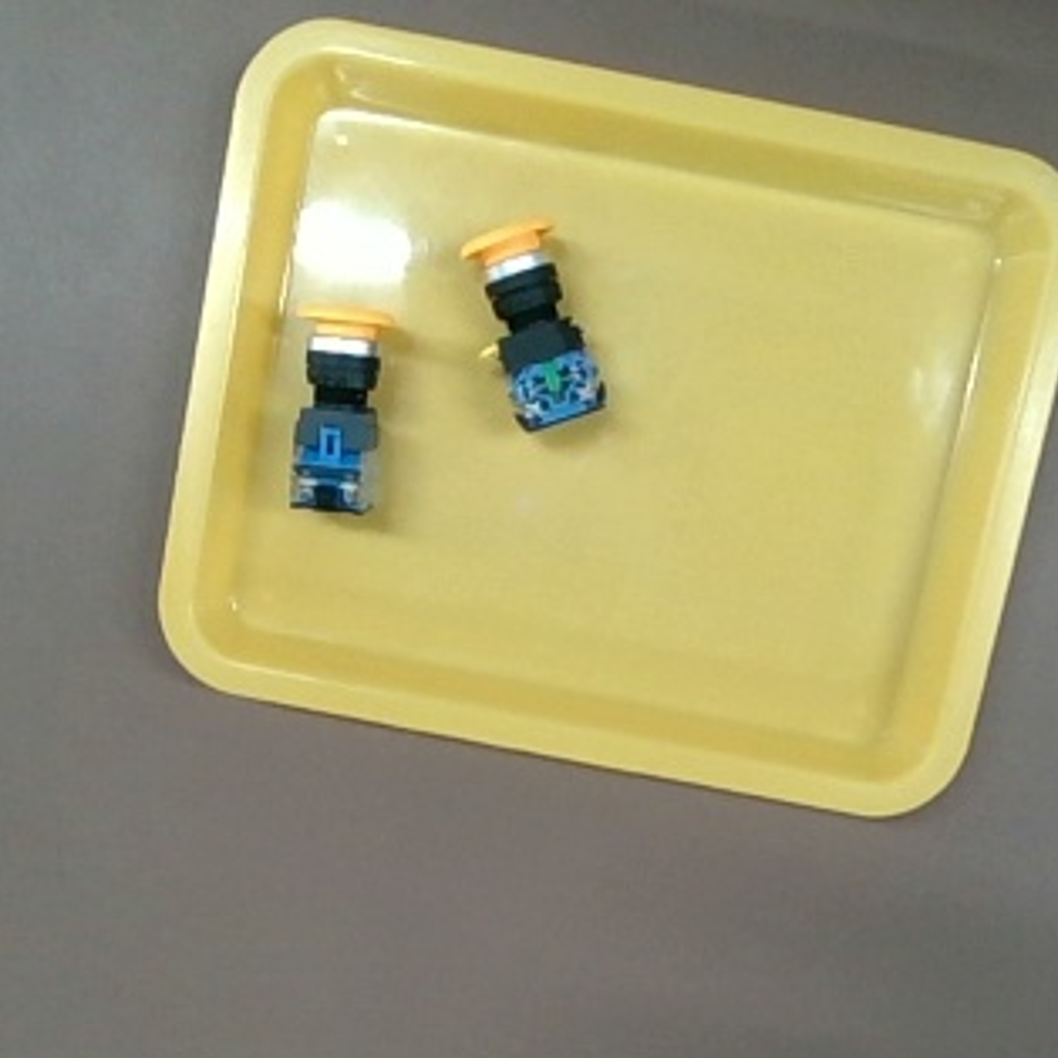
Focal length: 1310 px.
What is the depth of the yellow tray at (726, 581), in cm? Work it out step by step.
Physical span: about 33.1 cm
Edge pixels: (201, 340), (1024, 500)
Span in the image = sqrt((1024 - 201)^2 + (500 - 340)^2) = 838 px
Distance = focal length * physical span / span in the image = 1310 * 33.1 / 838 = 51.7 cm
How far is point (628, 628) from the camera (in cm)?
55.1
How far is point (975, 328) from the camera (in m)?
0.528
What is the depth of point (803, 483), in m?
0.540
